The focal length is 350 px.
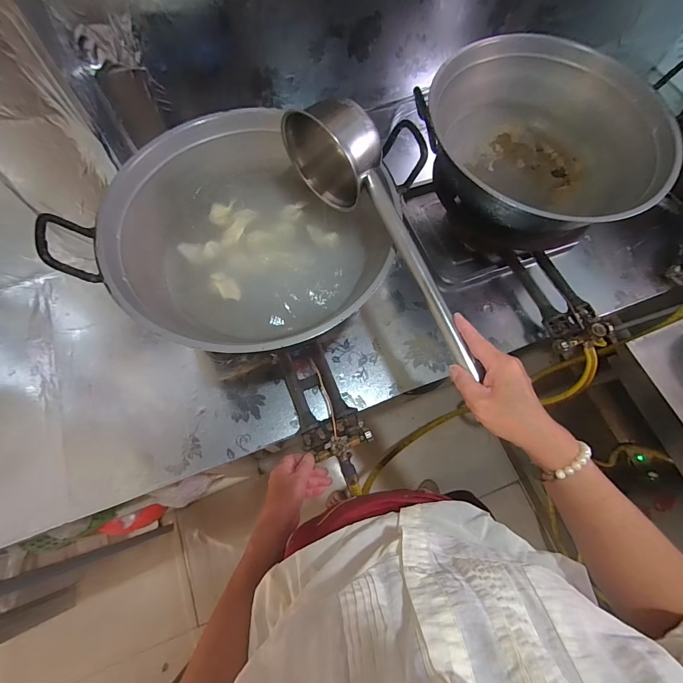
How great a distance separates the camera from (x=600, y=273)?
2.550 ft

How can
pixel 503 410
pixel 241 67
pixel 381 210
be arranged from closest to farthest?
pixel 503 410 → pixel 381 210 → pixel 241 67

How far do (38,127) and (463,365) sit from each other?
25.14 inches

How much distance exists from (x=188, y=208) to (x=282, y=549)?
0.513 meters

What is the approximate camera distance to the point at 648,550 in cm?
29.7

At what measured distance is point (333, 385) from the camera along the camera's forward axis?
60.3 cm

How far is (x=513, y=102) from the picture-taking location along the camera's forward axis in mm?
667

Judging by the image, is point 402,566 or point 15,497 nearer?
point 402,566

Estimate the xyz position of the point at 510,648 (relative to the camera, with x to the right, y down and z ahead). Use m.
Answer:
(0.089, 0.161, 0.185)

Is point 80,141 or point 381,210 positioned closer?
point 381,210

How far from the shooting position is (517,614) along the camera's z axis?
206 millimetres

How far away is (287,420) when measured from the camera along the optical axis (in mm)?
606

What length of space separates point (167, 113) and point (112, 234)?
1.038 feet

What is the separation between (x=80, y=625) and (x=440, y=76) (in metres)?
1.629

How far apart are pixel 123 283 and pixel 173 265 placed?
11.0cm

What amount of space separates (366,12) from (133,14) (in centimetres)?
37.0

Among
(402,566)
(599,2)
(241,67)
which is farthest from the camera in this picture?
(599,2)

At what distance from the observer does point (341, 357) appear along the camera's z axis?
65.2cm

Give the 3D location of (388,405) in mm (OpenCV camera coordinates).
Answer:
(181, 247, 1366)

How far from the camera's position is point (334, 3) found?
0.590m

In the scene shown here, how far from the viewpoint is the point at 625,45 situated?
0.916m

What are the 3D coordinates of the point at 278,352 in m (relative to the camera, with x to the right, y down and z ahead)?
(-0.109, 0.020, 0.615)
